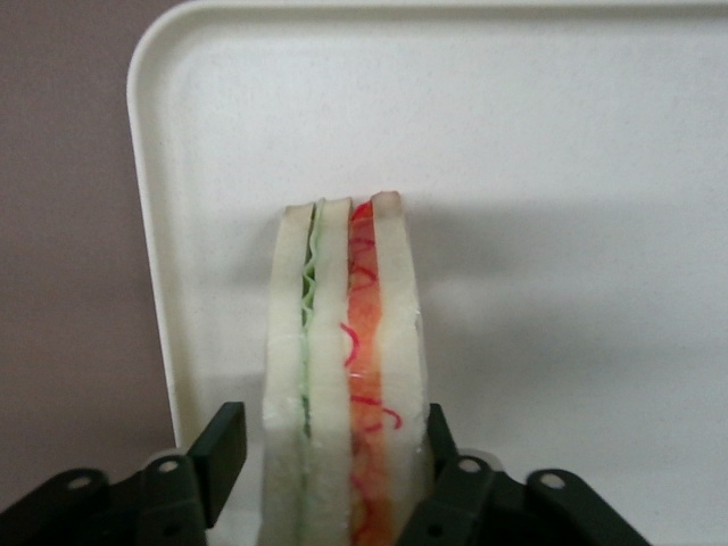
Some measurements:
Tell me the horizontal and vertical moves to align the end effector with the tray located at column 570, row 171.
A) 0.095 m to the left, 0.092 m up
B) 0.095 m to the right, 0.092 m down
C) 0.095 m to the right, 0.092 m up
D) 0.095 m to the left, 0.092 m down
C
how do i move the hand so it points straight at the sandwich, left/right and up/down
A) 0.005 m to the right, 0.032 m up
B) 0.005 m to the right, 0.032 m down
A
How far ahead of your fingertips is the tray, counting only the way the gripper faces?
A) 0.064 m
B) 0.031 m
B
